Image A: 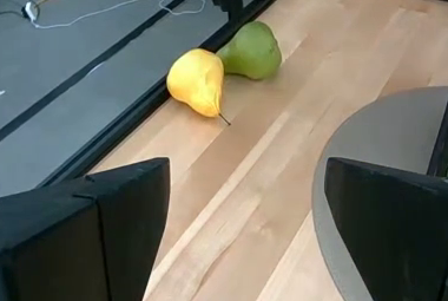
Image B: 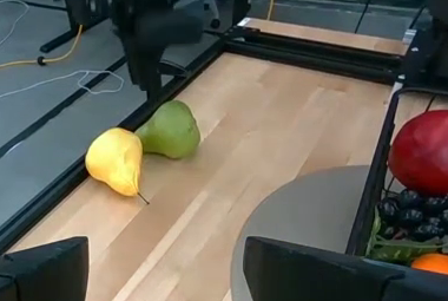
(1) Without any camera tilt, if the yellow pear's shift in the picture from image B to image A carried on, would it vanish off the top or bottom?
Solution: Top
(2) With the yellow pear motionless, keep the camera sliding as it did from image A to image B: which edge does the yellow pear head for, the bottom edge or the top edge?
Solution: The bottom edge
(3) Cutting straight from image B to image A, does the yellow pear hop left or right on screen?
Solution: Right
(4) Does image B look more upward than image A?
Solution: Yes
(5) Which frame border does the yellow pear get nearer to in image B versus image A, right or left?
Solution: Left
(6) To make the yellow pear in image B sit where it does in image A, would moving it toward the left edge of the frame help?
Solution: No
